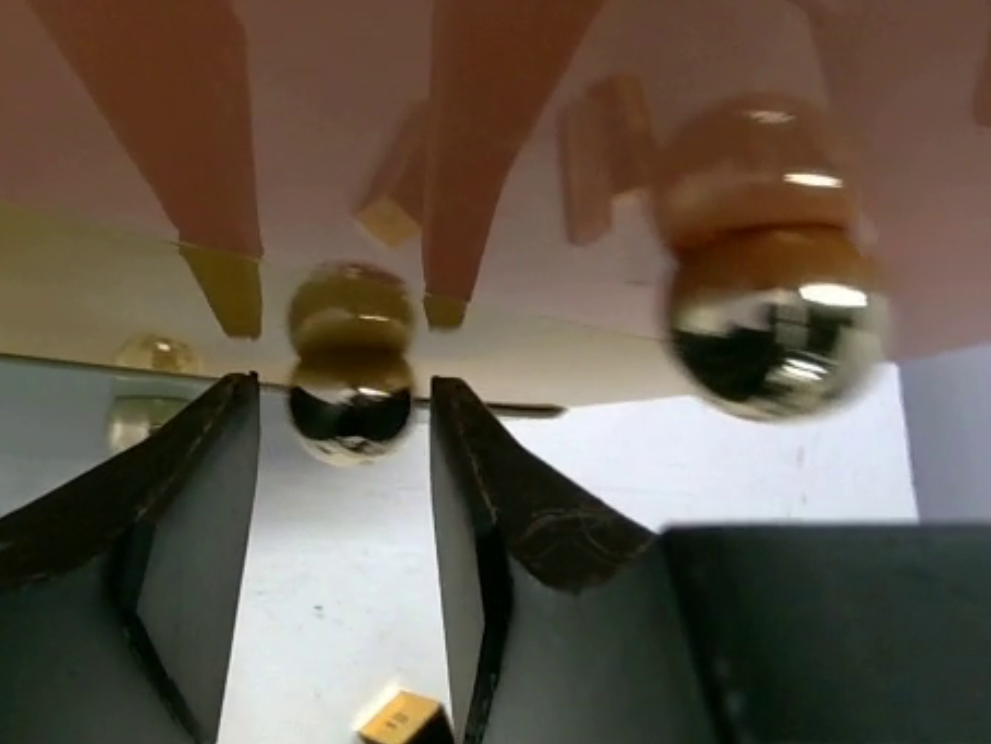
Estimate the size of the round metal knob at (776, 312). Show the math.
Real size ≈ 1.9 cm
Edge pixels: (767, 232), (788, 418)
Size in the image = √((788 − 767)² + (418 − 232)²) = 187 px
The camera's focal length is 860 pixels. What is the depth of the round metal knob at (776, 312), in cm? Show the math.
Distance = focal length × real size ÷ size in the image = 860 × 1.9 ÷ 187 = 8.7 cm
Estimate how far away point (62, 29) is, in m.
0.065
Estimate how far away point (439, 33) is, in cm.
6.4
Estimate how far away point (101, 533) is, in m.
0.081
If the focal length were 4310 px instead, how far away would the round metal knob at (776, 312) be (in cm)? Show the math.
Distance = focal length × real size ÷ size in the image = 4310 × 1.9 ÷ 187 = 43.8 cm
